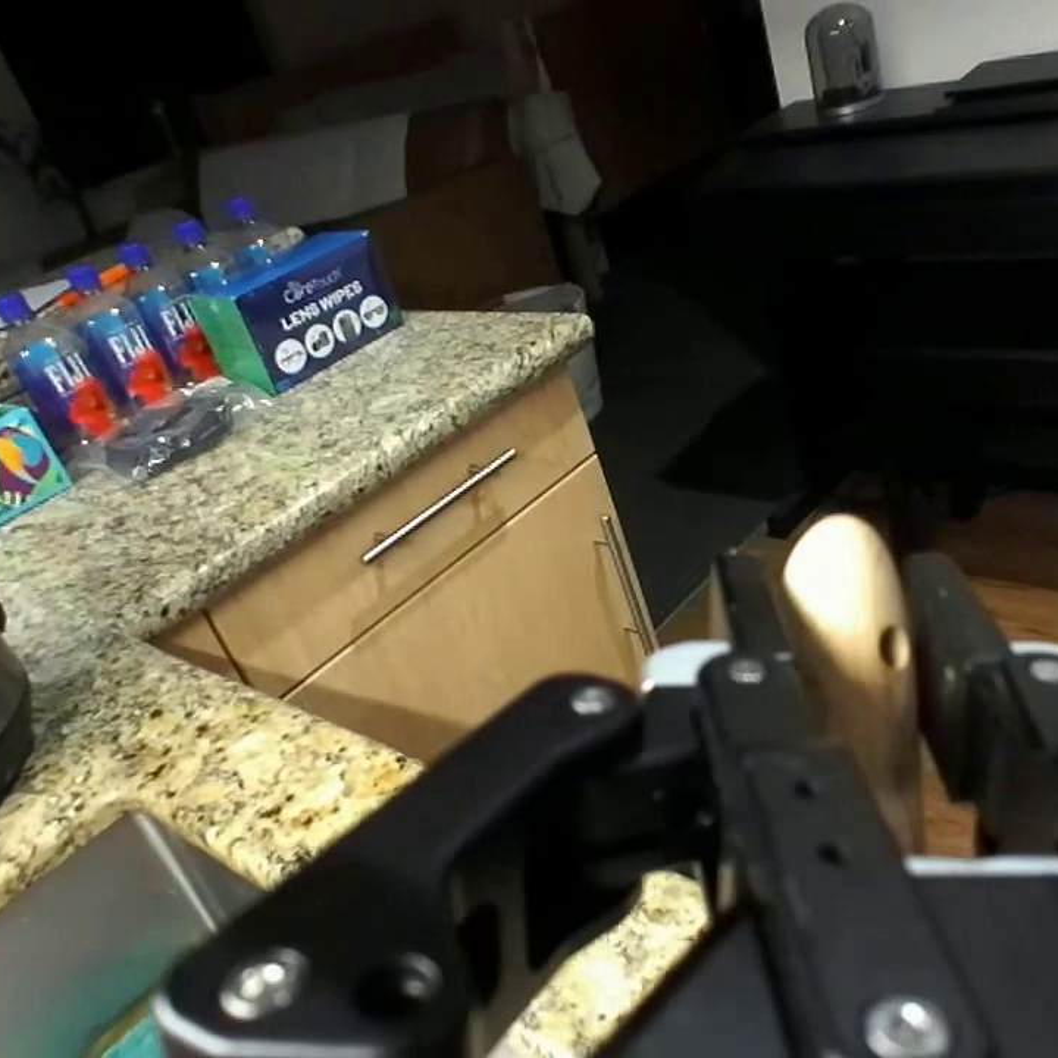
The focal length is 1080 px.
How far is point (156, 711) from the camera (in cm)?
67.9
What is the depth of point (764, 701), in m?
0.121
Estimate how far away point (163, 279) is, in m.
1.199
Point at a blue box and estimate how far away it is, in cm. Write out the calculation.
Position in the image: (299, 310)
Edges: (214, 354), (381, 273)
Size in pixels = √((381 − 214)² + (354 − 273)²) = 186 px
Physical size ≈ 20.1 cm
Distance from the camera = focal length × physical size / size in pixels = 1080 × 20.1 / 186 = 116.7 cm
